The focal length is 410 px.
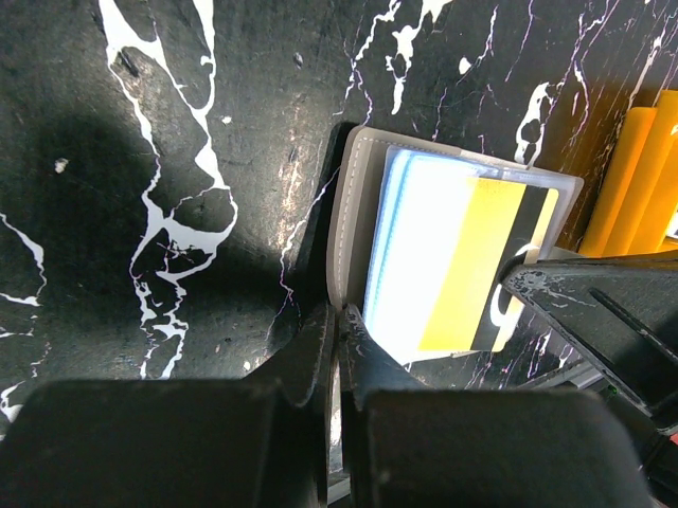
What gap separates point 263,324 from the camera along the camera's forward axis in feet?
0.467

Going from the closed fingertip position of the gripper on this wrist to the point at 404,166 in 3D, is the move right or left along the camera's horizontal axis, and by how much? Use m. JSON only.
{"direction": "right", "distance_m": 0.023}

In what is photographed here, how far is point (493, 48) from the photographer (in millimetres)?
154

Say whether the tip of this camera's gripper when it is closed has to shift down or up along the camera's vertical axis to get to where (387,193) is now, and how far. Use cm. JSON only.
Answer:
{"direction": "up", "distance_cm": 4.1}

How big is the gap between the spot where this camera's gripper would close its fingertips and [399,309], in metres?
0.032

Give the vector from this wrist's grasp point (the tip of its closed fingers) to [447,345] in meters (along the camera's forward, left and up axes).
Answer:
(0.052, -0.054, -0.023)

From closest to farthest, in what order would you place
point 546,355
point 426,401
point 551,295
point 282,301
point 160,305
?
1. point 426,401
2. point 160,305
3. point 282,301
4. point 551,295
5. point 546,355

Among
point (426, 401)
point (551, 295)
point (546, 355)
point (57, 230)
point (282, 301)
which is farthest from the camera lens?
point (546, 355)

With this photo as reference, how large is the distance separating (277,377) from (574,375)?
0.406m

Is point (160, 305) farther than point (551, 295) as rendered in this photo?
No

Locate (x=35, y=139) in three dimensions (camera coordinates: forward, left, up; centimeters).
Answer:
(8.5, 6.4, 2.5)

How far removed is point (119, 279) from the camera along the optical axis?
107 mm

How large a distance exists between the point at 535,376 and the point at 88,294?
1.099ft

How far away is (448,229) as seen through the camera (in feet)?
0.542

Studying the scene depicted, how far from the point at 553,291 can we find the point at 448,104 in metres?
0.099

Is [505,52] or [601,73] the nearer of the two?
[505,52]

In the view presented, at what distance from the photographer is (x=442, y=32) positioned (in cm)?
13.7

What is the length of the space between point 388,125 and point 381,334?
0.080 meters

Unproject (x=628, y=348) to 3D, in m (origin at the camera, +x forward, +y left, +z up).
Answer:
(0.178, -0.126, -0.040)

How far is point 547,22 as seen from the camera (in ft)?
0.547

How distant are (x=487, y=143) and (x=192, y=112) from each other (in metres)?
0.125

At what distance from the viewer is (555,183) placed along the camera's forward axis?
0.190 meters

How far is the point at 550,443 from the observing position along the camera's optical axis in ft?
0.100

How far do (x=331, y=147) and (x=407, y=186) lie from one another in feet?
0.100

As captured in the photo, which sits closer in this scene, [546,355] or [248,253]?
[248,253]

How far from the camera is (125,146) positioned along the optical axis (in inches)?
3.76

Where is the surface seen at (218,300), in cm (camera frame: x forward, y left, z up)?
(12.8, 3.8, -1.3)
